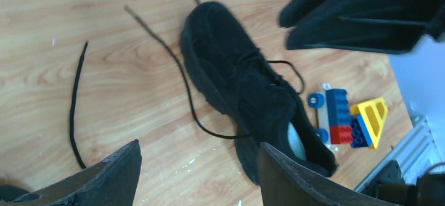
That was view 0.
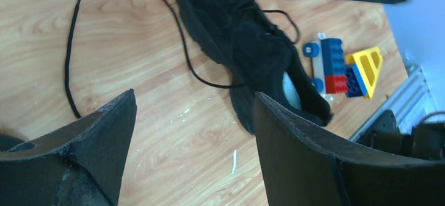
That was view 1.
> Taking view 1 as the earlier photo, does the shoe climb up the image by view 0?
No
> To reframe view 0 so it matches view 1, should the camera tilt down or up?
Down
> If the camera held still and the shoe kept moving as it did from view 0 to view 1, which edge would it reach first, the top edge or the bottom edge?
The top edge
